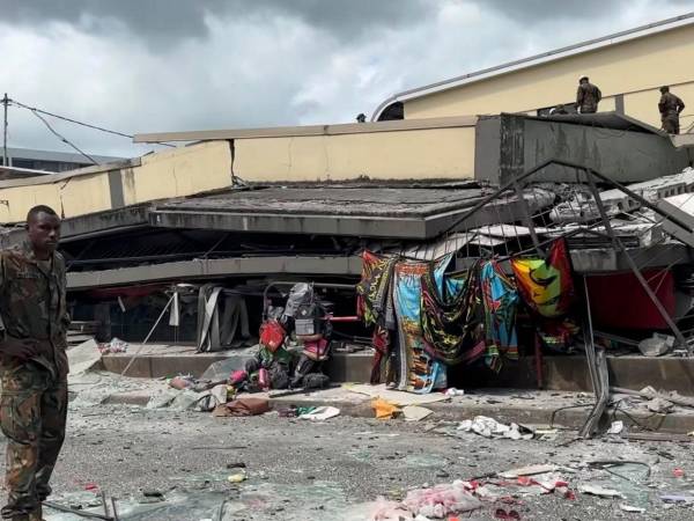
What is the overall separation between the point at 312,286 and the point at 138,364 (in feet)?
10.3

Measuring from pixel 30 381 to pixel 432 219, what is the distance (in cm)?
605

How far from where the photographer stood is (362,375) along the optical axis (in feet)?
31.9

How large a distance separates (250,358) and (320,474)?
4340 millimetres

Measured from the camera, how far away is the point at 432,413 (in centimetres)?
802

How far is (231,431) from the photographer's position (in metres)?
7.59

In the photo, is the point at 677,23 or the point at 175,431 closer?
the point at 175,431

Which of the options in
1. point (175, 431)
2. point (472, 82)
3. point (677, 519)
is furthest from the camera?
point (472, 82)

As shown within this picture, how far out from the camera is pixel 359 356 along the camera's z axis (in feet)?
32.1

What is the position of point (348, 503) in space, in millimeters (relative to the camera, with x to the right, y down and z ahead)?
(12, 1648, 5012)

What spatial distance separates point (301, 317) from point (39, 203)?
33.5ft

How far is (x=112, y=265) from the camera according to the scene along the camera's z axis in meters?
13.6

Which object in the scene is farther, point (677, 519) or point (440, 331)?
point (440, 331)

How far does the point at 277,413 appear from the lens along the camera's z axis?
8555 mm

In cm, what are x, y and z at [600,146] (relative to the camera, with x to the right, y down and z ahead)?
(471, -212, 1368)

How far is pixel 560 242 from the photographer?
8297 mm

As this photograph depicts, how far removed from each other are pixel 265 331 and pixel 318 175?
479cm

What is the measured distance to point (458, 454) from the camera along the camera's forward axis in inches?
252

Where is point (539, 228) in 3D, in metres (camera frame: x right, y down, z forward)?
(2.60, -0.43, 9.94)

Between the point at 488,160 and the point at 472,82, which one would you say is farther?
the point at 472,82

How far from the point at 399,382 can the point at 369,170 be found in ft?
17.0

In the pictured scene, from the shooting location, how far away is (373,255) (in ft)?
31.1

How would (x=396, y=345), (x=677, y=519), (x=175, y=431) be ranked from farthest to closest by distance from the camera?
(x=396, y=345) → (x=175, y=431) → (x=677, y=519)
